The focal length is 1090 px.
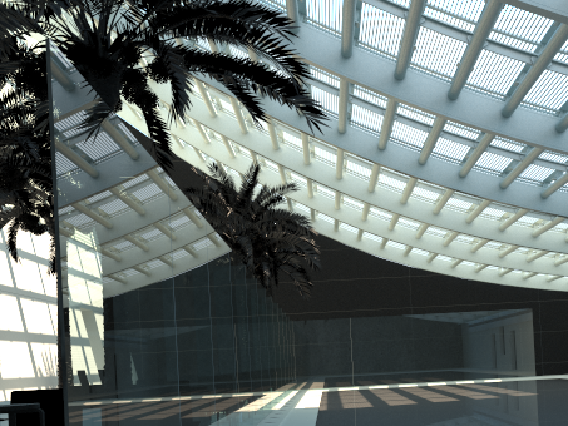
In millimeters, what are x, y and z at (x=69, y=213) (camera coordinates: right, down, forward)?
(-1075, 15, 5755)

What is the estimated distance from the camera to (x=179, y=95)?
1143cm

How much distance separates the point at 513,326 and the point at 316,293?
7.81 metres

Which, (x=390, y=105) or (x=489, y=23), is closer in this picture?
(x=489, y=23)

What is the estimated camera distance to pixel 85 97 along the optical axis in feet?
21.0

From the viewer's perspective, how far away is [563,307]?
140 ft

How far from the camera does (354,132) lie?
24.8 meters

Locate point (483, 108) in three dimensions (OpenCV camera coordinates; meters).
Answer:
(3.37, -1.77, 18.55)

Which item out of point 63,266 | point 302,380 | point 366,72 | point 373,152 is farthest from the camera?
point 302,380

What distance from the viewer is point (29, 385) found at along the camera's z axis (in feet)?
91.1

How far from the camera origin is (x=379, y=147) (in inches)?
965

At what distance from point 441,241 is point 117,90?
80.6 ft

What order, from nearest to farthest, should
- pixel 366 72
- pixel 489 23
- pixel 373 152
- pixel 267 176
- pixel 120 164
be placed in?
pixel 120 164 → pixel 489 23 → pixel 366 72 → pixel 373 152 → pixel 267 176

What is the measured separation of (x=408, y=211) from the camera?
3060 cm

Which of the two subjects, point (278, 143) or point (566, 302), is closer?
point (278, 143)

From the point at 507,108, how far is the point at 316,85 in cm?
499

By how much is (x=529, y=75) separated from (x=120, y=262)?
10.3 m

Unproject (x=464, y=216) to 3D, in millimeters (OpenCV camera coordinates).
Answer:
(5050, 72, 30507)

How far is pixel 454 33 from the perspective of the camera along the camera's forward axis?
15.7 meters

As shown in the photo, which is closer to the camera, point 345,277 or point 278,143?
point 278,143

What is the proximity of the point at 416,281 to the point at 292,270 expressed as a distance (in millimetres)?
5918

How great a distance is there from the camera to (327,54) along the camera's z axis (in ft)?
61.6

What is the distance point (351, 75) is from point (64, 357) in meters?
13.8
